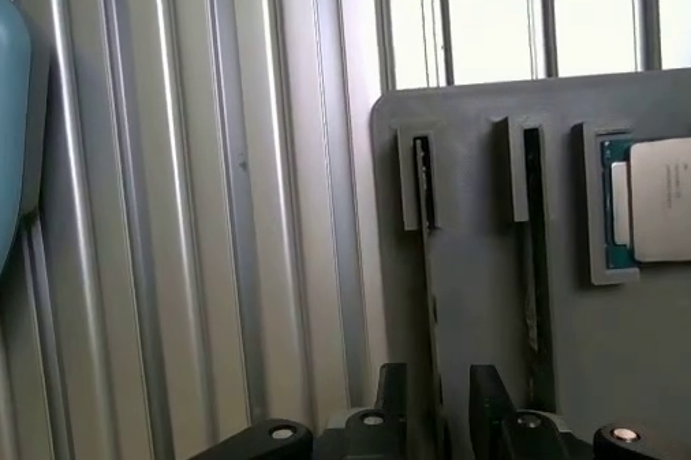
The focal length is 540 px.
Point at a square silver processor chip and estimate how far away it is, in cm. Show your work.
Position in the image: (683, 179)
Endpoints: (682, 139), (687, 260)
Span in the image = √((687 - 682)² + (260 - 139)²) = 121 px
True span ≈ 4.2 cm
Distance = focal length × true span / span in the image = 540 × 4.2 / 121 = 18.7 cm
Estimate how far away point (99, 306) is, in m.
0.211
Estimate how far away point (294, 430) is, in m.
0.103
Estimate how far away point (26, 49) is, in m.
0.174
